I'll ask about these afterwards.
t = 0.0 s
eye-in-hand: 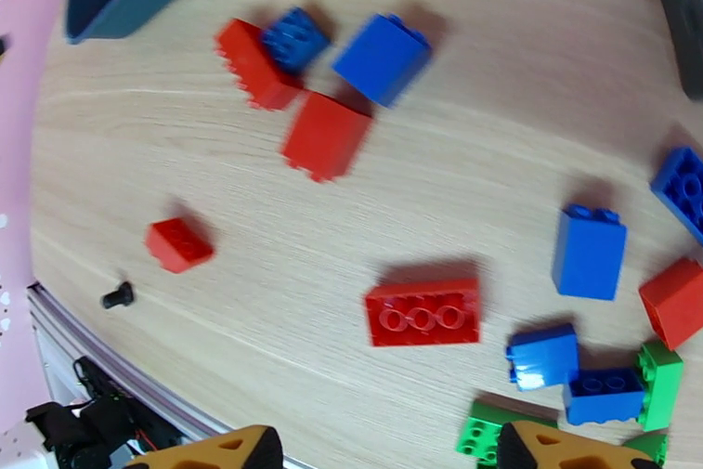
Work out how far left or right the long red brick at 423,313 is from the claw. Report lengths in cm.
2.0 cm right

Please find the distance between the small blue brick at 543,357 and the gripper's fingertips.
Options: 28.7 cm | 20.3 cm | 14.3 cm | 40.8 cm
14.3 cm

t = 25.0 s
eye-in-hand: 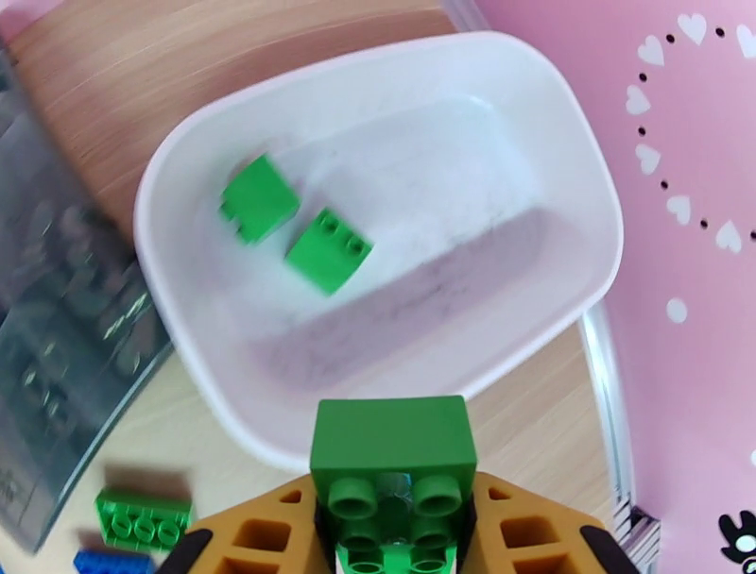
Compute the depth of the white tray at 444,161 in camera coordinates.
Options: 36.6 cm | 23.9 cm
23.9 cm

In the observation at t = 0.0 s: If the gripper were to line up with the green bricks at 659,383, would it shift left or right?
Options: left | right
right

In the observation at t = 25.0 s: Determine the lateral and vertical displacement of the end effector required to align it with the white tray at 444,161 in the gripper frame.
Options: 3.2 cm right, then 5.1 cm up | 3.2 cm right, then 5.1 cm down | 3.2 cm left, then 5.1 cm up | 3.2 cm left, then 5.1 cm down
3.2 cm right, then 5.1 cm up

